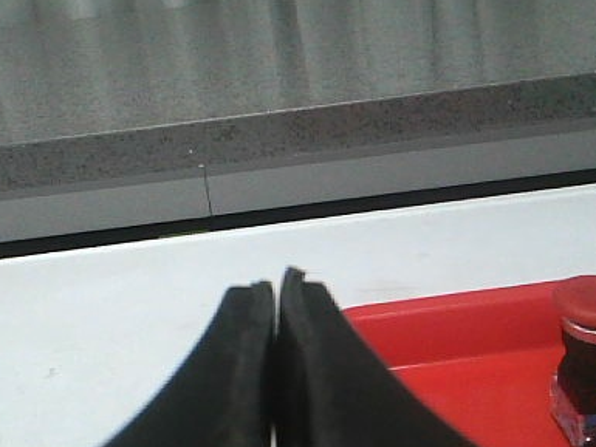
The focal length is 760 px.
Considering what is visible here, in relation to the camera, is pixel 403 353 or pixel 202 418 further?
pixel 403 353

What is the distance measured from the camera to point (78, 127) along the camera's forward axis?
0.621 meters

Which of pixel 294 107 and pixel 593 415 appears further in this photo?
pixel 294 107

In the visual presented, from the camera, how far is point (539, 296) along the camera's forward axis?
1.465ft

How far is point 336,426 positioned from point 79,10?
3.865 feet

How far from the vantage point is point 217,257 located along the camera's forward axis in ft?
1.966

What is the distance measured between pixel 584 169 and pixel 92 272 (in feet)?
1.363

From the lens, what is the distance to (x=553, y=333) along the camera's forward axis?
0.447 m

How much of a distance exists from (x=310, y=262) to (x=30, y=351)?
0.207 meters

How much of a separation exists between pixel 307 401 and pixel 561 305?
0.294m

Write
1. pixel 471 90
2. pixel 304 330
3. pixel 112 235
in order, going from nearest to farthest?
pixel 304 330 → pixel 471 90 → pixel 112 235

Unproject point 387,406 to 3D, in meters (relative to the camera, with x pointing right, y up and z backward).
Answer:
(0.009, -0.019, -0.082)

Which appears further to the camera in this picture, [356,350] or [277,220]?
[277,220]

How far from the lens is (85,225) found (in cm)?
64.2

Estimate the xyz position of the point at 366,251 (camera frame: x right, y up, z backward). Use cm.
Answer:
(5.2, -2.1, -58.5)

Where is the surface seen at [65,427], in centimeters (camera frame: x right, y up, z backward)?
(-13.0, -11.4, -43.6)

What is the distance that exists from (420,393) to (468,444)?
0.359 meters

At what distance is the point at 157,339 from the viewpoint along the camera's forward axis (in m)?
0.507

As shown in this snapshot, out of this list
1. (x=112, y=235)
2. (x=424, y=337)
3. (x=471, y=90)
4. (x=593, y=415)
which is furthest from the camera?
(x=112, y=235)

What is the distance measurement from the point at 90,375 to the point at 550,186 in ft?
1.327

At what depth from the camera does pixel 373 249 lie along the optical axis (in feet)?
1.923

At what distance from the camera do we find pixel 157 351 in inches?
19.46

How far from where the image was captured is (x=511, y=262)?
54.9 centimetres
